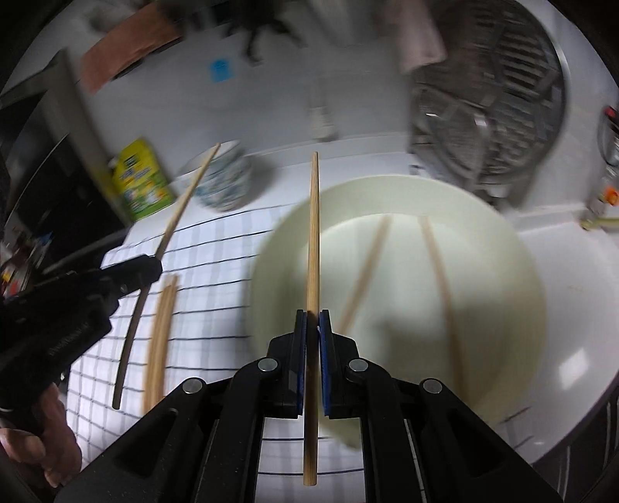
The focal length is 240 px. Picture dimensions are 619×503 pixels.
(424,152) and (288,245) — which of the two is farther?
(424,152)

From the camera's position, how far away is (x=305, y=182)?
0.419 meters

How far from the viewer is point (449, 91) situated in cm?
25.0

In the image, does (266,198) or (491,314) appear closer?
(491,314)

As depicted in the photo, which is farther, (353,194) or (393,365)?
(353,194)

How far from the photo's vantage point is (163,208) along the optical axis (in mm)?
461

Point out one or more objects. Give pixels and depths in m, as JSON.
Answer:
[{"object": "cream basin", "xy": [499, 271], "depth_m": 0.217}]

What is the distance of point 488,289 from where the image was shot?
215mm

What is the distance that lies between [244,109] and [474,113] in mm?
382

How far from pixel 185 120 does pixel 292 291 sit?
397mm

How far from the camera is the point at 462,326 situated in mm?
198

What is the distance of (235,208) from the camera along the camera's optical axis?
405 mm

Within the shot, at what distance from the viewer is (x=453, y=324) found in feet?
0.663

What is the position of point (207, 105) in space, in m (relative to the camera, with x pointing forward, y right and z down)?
(0.343, -0.194, -0.297)

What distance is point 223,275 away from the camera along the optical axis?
314mm

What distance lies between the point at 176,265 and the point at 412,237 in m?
0.350

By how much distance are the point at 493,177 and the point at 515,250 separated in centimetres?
11.1

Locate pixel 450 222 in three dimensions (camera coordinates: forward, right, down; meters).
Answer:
(0.265, 0.180, -0.053)
